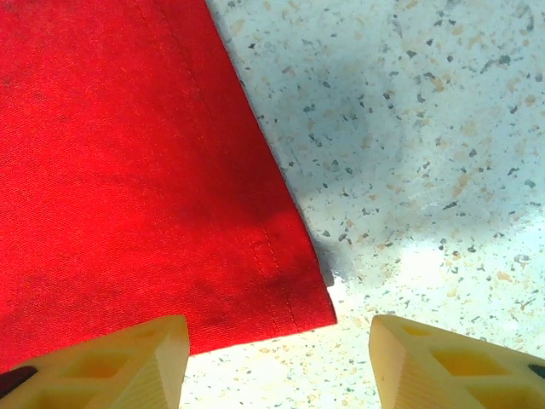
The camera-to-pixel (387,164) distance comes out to 11.0 cm.
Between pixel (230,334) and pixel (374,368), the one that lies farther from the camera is pixel (230,334).
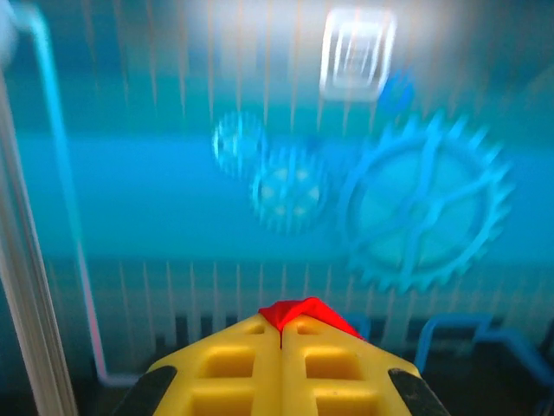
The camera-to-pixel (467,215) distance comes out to 53.1 cm.
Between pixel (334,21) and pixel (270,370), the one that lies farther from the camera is pixel (334,21).
